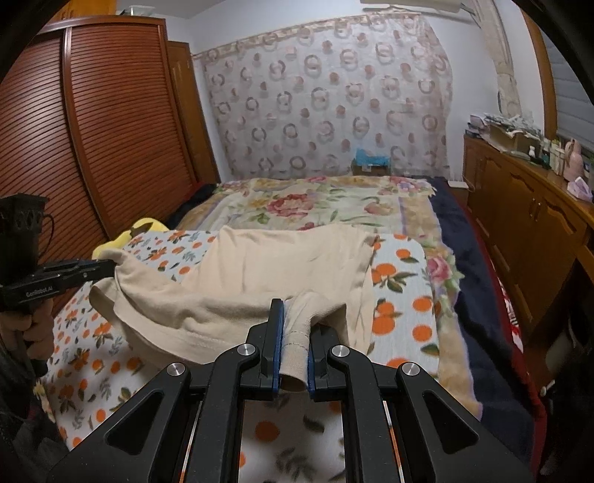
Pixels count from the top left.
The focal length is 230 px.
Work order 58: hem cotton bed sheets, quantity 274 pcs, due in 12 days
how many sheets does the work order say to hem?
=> The work order says to hem 274 pcs.
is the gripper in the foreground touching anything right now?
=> Yes, its jaws are gripping a bunched-up part of the beige cloth.
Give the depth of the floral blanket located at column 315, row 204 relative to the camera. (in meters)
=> Depth: 1.12 meters.
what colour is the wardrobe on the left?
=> The wardrobe is reddish brown.
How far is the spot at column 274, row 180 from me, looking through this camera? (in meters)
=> About 1.48 meters from the camera.
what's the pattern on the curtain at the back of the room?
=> It has rows of ring or circle shapes on a pale background.
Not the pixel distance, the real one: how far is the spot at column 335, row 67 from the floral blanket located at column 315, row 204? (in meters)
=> approx 1.34 meters
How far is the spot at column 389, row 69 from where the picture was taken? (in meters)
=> 1.30 meters from the camera.
